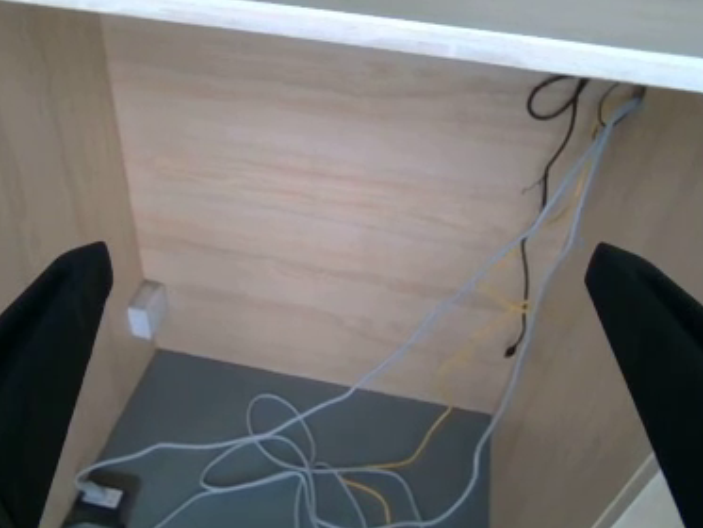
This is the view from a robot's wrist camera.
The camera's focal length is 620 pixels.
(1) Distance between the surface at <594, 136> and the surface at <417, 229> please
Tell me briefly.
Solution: It comes to 0.281 metres.
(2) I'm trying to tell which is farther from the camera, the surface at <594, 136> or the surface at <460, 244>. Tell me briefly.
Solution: The surface at <460, 244> is the more distant one.
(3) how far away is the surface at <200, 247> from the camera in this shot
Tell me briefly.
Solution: Depth: 1.079 metres.
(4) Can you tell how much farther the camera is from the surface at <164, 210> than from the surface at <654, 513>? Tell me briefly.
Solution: Looks like 0.430 metres.
